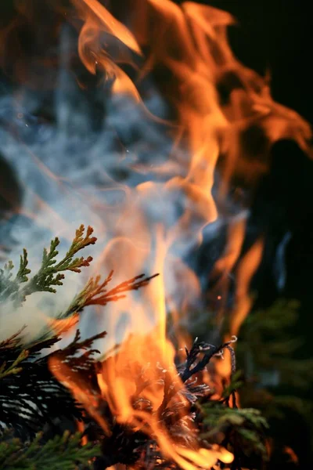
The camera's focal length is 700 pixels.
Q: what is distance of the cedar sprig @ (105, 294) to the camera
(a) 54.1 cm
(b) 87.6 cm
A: a
